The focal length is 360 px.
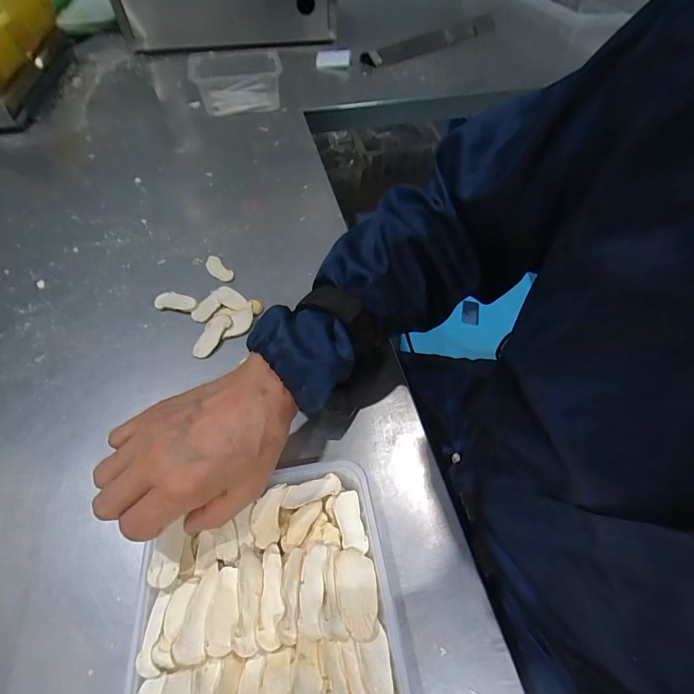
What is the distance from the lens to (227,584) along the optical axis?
234mm

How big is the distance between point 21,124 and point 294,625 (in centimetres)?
88.7

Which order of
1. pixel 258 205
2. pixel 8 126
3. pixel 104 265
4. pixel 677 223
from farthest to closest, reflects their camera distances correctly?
pixel 8 126 → pixel 258 205 → pixel 104 265 → pixel 677 223

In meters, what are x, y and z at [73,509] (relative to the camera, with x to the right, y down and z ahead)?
(-0.215, 0.128, 0.282)

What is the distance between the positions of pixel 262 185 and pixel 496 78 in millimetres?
959

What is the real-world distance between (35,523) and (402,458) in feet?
0.965

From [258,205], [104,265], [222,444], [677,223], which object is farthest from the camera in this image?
[258,205]

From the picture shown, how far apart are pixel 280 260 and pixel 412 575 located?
1.195 ft

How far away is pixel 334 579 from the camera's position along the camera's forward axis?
0.234 m

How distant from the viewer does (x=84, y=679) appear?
0.742 ft

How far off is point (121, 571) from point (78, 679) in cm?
5.8

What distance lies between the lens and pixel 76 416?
0.329m

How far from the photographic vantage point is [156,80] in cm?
80.9

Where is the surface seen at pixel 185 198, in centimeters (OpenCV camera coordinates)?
(-23.6, -21.7, 52.3)

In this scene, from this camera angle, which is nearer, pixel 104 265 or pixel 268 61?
pixel 104 265

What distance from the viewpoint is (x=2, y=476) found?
298 millimetres

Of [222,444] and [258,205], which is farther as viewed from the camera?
[258,205]

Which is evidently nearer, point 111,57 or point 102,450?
point 102,450

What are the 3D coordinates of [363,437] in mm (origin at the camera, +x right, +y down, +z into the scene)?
(14, 80, 319)

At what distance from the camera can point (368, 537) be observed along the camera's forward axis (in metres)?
0.256

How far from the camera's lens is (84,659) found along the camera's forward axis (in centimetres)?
23.2

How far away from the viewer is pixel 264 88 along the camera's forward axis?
2.339 feet

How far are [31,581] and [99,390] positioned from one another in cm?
15.4
